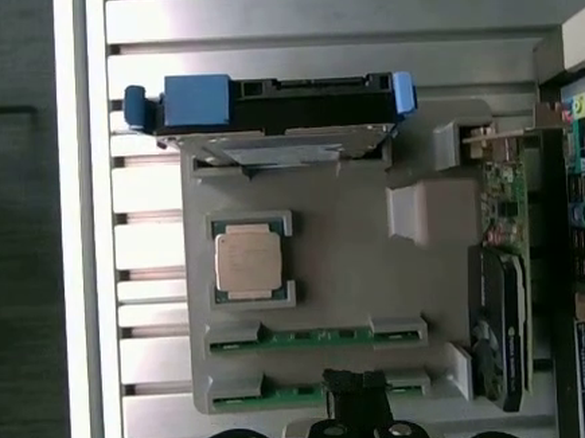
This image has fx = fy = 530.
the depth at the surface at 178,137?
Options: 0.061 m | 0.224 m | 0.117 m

0.224 m

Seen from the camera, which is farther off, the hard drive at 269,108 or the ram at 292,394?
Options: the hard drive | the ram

the ram

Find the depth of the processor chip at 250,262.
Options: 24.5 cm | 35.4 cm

35.4 cm

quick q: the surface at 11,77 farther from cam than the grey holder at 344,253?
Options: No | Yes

Yes

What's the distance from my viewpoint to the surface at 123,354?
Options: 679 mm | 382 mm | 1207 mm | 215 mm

382 mm

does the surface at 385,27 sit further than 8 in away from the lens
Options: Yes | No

Yes

